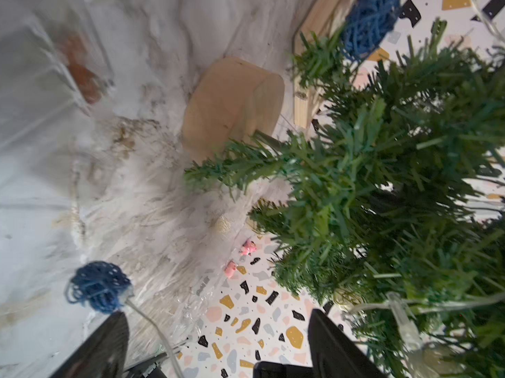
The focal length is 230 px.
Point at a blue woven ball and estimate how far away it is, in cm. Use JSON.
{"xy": [375, 10], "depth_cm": 12.0}
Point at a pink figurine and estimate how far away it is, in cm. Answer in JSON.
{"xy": [249, 247], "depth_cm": 77.5}
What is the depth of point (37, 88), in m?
0.113
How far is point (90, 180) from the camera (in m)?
0.165
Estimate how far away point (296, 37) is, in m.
0.298
